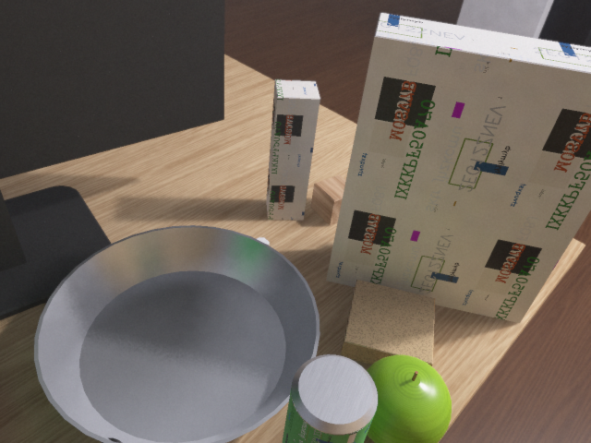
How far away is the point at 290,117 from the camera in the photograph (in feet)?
1.727

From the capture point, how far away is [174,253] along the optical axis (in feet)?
1.741

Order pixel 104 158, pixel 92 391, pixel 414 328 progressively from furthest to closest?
pixel 104 158
pixel 414 328
pixel 92 391

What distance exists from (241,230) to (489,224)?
10.99 inches

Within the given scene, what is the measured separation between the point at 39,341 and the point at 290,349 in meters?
0.213

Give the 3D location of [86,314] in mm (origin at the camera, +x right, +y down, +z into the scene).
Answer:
(-196, 87, 473)

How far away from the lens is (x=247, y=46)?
8.488 feet

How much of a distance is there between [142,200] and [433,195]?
0.356 meters

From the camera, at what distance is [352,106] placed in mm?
2206

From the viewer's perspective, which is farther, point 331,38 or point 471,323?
point 331,38

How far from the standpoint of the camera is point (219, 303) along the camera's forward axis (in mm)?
509

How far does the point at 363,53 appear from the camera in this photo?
265.7cm

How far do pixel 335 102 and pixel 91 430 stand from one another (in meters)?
1.997

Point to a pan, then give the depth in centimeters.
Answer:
(175,337), 47.4 centimeters

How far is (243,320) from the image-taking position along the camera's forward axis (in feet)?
1.625

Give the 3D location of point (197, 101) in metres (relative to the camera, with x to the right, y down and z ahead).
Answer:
(-0.109, -0.133, 0.560)

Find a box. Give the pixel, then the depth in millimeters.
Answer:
(465,165), 426 millimeters

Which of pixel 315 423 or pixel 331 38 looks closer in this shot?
pixel 315 423

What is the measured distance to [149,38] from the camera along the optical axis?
48.4 centimetres
